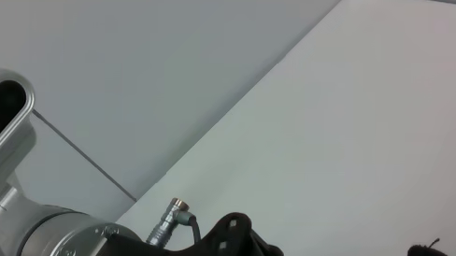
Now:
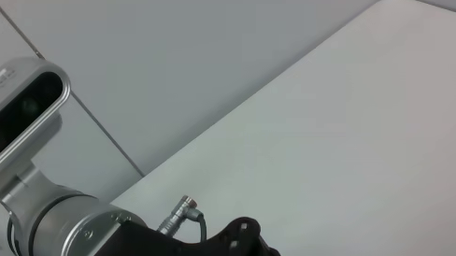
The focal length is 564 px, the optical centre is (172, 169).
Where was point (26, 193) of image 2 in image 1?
[6, 218]
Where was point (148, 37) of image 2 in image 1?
[131, 54]
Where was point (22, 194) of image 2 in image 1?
[2, 219]
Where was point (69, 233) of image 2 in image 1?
[50, 254]
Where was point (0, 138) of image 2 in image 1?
out of view
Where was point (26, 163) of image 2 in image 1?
[1, 185]
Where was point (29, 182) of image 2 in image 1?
[7, 205]
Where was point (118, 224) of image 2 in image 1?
[104, 239]
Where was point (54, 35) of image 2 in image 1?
[35, 63]
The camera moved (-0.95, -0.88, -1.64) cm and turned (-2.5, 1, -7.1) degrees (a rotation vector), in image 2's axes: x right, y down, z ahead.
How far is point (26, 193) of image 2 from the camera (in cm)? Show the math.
Match in image 1: (6, 218)
Lens distortion: small
Corrected for the turn = (6, 218) rotated by (2.5, -1, 7.1) degrees = (-8, 172)
Shift in x = -8 − 26 = -34 px
Pixels from centre = -8 − 172 = -180 px
Depth = (focal length × move right − pixels from centre × move ahead) ÷ shift = (564 × (-0.95) − (-180) × (-1.64)) ÷ (-34) = (-535.8 − 295.2) ÷ (-34) = -831 ÷ (-34) = 24.4 cm
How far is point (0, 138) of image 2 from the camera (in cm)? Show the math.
Match in image 1: out of view, so can't triangulate
Estimated depth ≈ 20.2 cm
